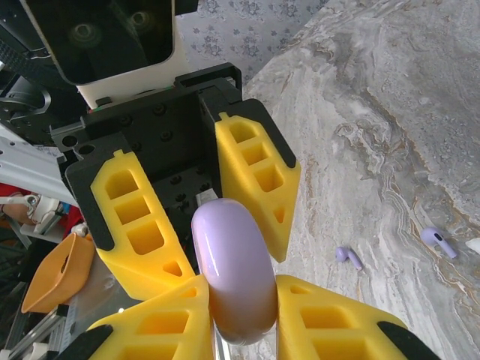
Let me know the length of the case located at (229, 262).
About 1.7 inches, I think.
